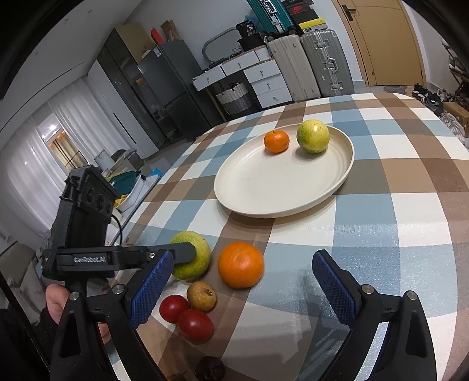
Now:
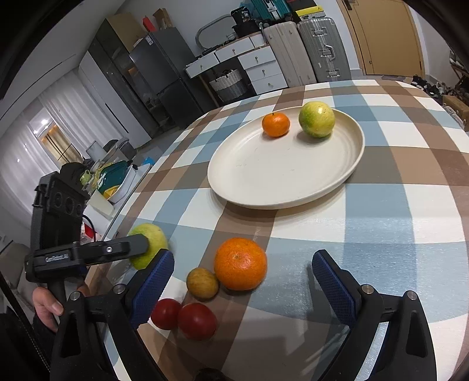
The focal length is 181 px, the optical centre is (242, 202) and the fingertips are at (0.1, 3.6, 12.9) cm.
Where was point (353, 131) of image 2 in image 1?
[345, 146]
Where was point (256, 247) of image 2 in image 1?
[255, 250]
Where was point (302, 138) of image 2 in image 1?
[299, 154]
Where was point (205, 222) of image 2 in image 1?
[211, 230]
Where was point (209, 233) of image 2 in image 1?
[214, 239]
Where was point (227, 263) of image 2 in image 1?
[228, 264]
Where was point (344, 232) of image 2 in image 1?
[333, 238]
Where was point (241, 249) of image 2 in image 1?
[241, 251]
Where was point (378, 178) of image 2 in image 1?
[367, 188]
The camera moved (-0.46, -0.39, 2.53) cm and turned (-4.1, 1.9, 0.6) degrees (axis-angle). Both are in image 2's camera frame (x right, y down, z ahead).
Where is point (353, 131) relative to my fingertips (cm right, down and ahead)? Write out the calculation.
Same point in image 1: (345, 146)
Lens distortion: too large to triangulate
Depth ≈ 18.0 cm
Right of the camera ≈ 13.7 cm
Down from the camera ≈ -8.8 cm
From the fingertips = (right, down, depth) - fingertips = (13.7, -8.8, 18.0) - (0.1, 3.6, 12.9) = (13.6, -12.4, 5.1) cm
Between the fingers? no
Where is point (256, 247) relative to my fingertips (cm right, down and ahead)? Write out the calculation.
Same point in image 1: (255, 250)
Lens distortion: small
With the camera's turn undone = (255, 250) rotated by (4.1, -1.9, -0.6) degrees = (249, 236)
Disparity in y = 236 - 247 = -11 px
Pixels from centre = 236 - 202 = 34 px
Depth = (focal length · move down - pixels from centre · move ahead) / disparity = (181 · (-0.39) - 34 · 2.53) / (-11) = (-70.59 - 86.02) / (-11) = -156.61 / (-11) = 14.2 cm
Right of the camera = (x - centre x) · depth / focal length = (256 - 242) · 14.2 / 181 = 1.1 cm
Down from the camera = (y - centre y) · depth / focal length = (247 - 202) · 14.2 / 181 = 3.5 cm
From the fingertips = (right, down, depth) - fingertips = (1.1, 3.5, 14.2) - (0.1, 3.6, 12.9) = (1.0, -0.1, 1.3) cm
Between the fingers? maybe
